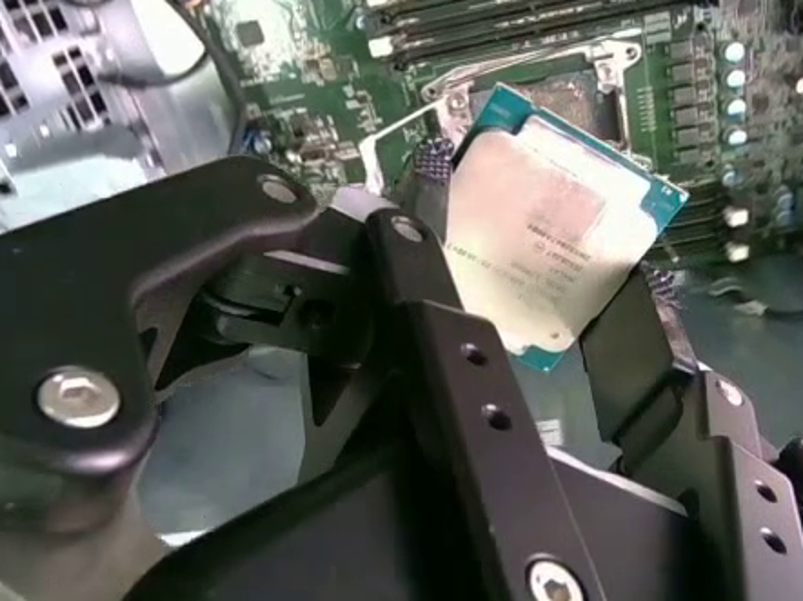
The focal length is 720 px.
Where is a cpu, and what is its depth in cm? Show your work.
Location: (549, 235)
Endpoints: (449, 181), (620, 285)
Span in the image = sqrt((620 - 449)^2 + (285 - 181)^2) = 200 px
Real span ≈ 4.2 cm
Depth = focal length * real span / span in the image = 720 * 4.2 / 200 = 15.1 cm
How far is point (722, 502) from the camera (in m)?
0.089
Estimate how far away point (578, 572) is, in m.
0.066
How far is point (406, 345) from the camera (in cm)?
8.8
